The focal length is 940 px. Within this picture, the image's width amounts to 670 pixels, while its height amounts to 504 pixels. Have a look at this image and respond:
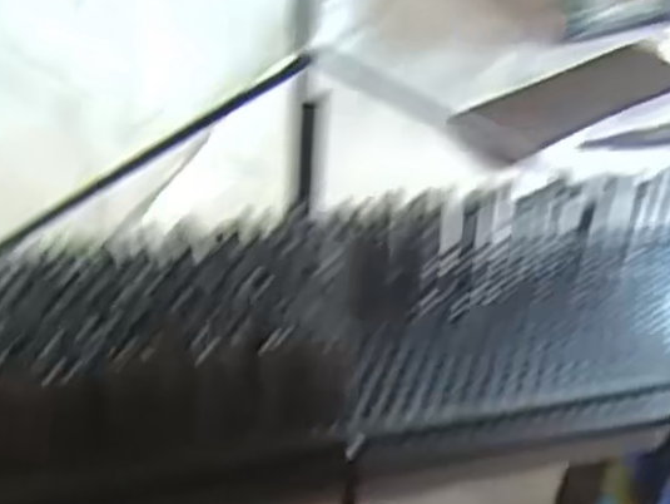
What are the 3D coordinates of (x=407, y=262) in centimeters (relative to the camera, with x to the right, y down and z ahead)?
(4.9, 0.7, 63.3)

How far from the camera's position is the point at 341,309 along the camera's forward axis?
52.6 cm

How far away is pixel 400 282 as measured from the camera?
0.635 meters

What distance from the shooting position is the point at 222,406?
54.8cm

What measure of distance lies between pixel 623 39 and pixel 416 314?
1.837 feet

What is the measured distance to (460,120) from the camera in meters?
0.880

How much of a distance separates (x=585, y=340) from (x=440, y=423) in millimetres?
124

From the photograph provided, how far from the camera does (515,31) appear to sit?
1.015 metres

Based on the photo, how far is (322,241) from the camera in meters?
0.563

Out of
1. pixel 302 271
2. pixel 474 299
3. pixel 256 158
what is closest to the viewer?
pixel 302 271

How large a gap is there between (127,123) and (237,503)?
470 mm

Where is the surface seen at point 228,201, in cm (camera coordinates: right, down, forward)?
(-9.6, -4.5, 84.0)

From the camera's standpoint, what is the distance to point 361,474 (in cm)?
56.5

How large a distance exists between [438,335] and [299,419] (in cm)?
11.0

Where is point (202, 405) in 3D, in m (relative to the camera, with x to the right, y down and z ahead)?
(-0.078, 0.090, 0.546)

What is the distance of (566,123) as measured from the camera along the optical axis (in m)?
0.885

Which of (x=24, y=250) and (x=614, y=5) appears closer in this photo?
(x=24, y=250)

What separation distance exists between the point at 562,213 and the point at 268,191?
286 mm

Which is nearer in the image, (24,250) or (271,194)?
(24,250)

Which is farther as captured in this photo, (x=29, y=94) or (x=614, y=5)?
(x=614, y=5)

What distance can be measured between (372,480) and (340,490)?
2.1cm

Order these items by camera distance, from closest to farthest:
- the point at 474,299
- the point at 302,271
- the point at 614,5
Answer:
the point at 302,271 → the point at 474,299 → the point at 614,5

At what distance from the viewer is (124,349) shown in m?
0.485
